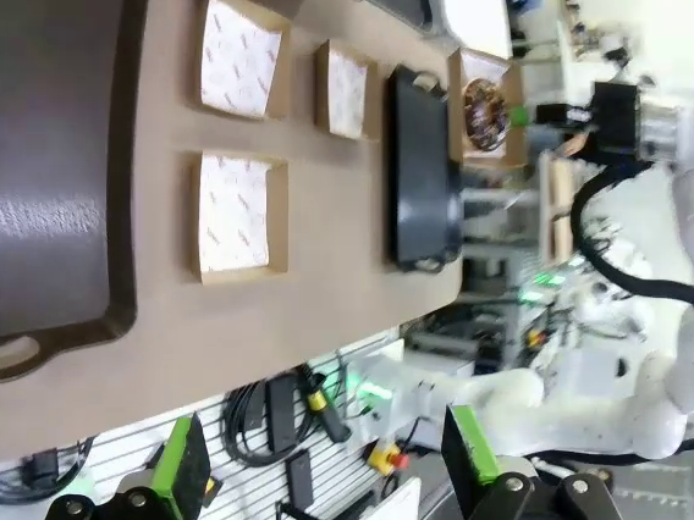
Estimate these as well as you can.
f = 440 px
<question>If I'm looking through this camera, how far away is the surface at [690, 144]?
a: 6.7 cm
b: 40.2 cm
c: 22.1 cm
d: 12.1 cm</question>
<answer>b</answer>
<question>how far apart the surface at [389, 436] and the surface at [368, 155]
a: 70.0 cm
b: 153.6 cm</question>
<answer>a</answer>
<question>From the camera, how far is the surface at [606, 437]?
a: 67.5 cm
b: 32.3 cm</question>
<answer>a</answer>
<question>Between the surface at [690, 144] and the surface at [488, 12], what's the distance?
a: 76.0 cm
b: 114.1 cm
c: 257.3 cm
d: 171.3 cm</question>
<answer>b</answer>
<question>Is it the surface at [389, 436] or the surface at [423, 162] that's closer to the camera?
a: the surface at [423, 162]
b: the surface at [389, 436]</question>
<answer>a</answer>
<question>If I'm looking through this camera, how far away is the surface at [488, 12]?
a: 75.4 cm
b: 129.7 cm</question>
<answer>b</answer>
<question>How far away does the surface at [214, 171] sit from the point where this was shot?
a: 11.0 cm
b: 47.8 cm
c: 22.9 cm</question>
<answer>b</answer>
